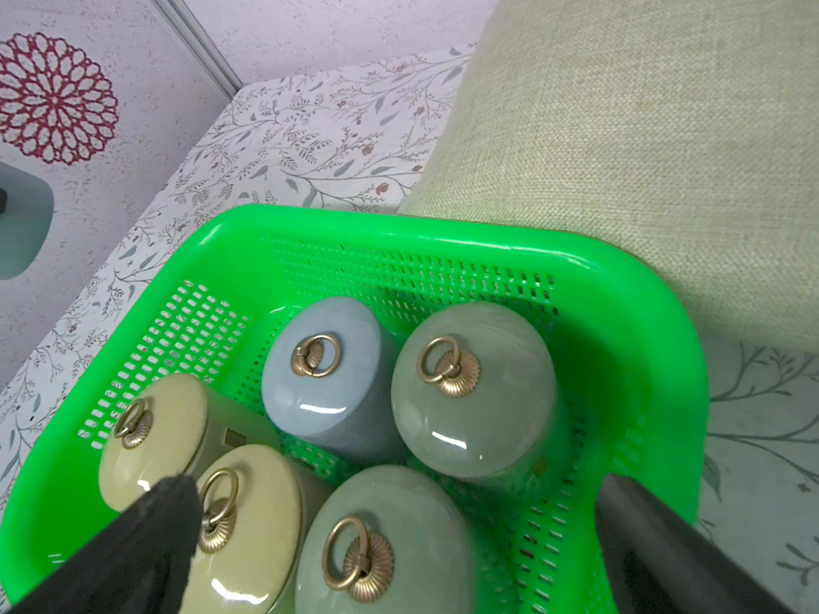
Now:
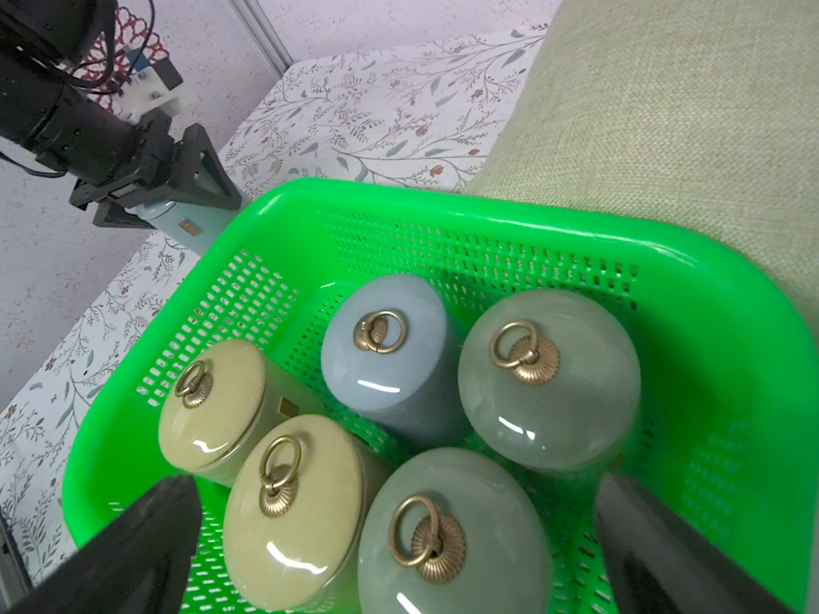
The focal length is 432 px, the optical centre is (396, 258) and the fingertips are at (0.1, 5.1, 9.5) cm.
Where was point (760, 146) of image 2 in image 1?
[647, 159]
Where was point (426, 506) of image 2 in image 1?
[356, 526]
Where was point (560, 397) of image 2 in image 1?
[485, 407]
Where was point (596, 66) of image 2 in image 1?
[508, 87]
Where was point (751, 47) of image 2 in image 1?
[637, 67]
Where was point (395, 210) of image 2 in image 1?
[333, 233]
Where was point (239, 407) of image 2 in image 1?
[180, 443]
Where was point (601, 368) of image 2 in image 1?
[522, 374]
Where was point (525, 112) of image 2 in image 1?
[451, 132]
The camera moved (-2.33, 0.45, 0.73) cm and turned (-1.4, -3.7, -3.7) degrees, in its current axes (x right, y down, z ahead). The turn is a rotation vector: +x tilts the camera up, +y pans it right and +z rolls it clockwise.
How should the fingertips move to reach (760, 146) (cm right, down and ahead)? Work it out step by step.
Match in image 1: (647, 159)
Lens distortion: small
Without the rotation = (647, 159) rotated by (1.4, 3.7, 3.7) degrees = (694, 162)
Parallax in x = 694 - 760 = -66 px
Pixels from centre = 694 - 396 = 298 px
Depth = (focal length * move right - pixels from centre * move ahead) / parallax = (432 * (-2.33) - 298 * 0.73) / (-66) = (-1006.56 - 217.54) / (-66) = -1224.1 / (-66) = 18.5 cm
Right of the camera ~ 15.6 cm
Down from the camera ~ -4.5 cm
Offset = (right, down, depth) - fingertips = (15.6, -4.5, 18.5) - (0.1, 5.1, 9.5) = (15.5, -9.6, 9.0) cm
Between the fingers? no
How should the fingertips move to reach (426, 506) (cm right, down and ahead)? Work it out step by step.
Match in image 1: (356, 526)
Lens distortion: small
Without the rotation = (356, 526) rotated by (1.4, 3.7, 3.7) degrees = (368, 508)
Parallax in x = 368 - 426 = -58 px
Pixels from centre = 368 - 396 = -28 px
Depth = (focal length * move right - pixels from centre * move ahead) / parallax = (432 * (-2.33) - (-28) * 0.73) / (-58) = (-1006.56 - (-20.44)) / (-58) = -986.12 / (-58) = 17.0 cm
Right of the camera ~ 1.2 cm
Down from the camera ~ 9.1 cm
Offset = (right, down, depth) - fingertips = (1.2, 9.1, 17.0) - (0.1, 5.1, 9.5) = (1.1, 4.0, 7.5) cm
Between the fingers? no
